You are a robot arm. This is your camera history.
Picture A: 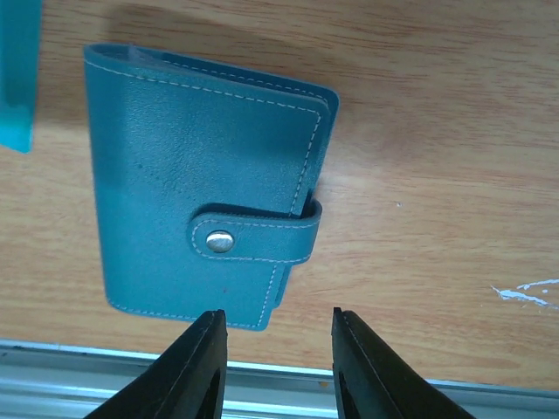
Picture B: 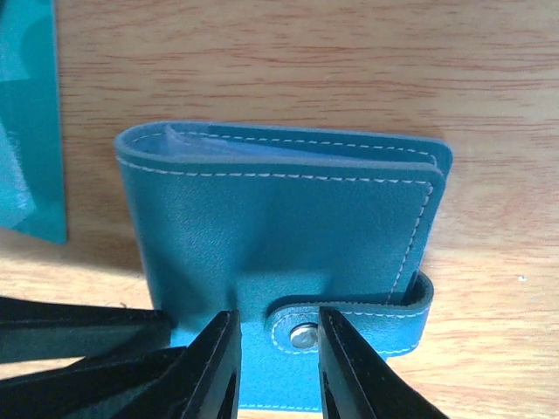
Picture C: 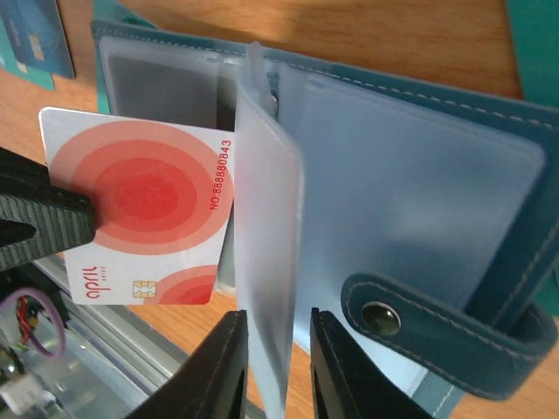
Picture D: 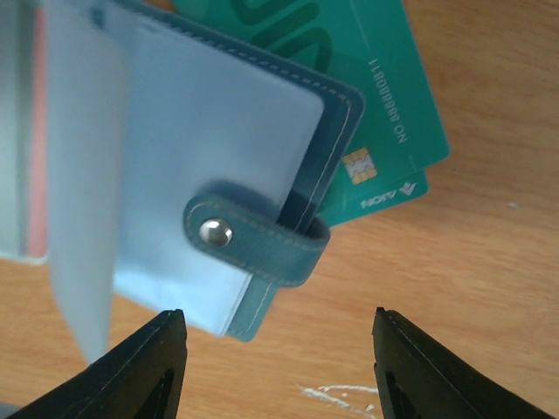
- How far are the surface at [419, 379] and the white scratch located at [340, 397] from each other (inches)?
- 5 inches
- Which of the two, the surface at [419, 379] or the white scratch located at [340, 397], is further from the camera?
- the white scratch located at [340, 397]
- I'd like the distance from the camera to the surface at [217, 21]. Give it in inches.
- 4 inches
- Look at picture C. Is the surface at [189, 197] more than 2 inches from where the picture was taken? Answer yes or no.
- yes
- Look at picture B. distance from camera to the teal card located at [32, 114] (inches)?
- 3 inches
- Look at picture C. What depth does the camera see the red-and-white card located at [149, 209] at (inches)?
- 4 inches
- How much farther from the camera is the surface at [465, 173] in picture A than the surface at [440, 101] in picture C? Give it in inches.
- 2 inches
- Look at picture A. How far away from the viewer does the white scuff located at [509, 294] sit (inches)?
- 6 inches
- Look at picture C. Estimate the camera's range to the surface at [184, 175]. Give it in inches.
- 4 inches
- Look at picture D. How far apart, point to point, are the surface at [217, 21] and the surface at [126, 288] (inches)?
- 4 inches
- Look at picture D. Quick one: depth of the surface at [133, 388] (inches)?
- 3 inches
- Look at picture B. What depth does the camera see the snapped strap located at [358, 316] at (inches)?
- 4 inches
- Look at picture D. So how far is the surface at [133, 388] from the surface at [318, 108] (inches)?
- 3 inches
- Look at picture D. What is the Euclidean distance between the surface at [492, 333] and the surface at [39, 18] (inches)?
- 8 inches
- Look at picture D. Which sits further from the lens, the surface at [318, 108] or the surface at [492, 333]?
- the surface at [492, 333]
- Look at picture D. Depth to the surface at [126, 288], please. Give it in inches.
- 5 inches
